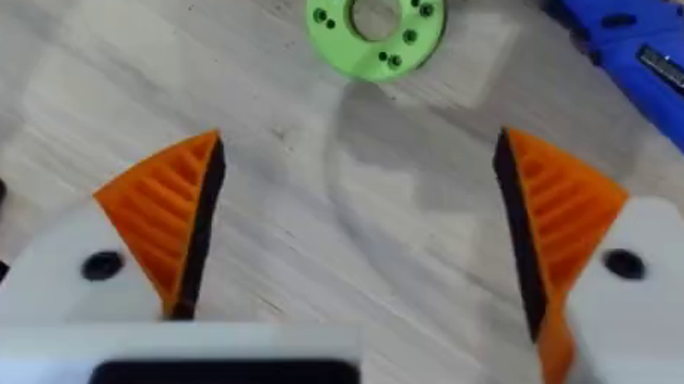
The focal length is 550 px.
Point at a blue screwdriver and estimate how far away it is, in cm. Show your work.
Position in the image: (629, 26)
Opposite edges: (611, 77), (683, 8)
Span in the image = sqrt((683 - 611)**2 + (77 - 8)**2) = 100 px
Real span ~ 5.5 cm
Distance from the camera = focal length * real span / span in the image = 550 * 5.5 / 100 = 30.2 cm
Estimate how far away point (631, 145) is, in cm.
35.4
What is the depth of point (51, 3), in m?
0.417
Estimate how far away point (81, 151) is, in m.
0.438
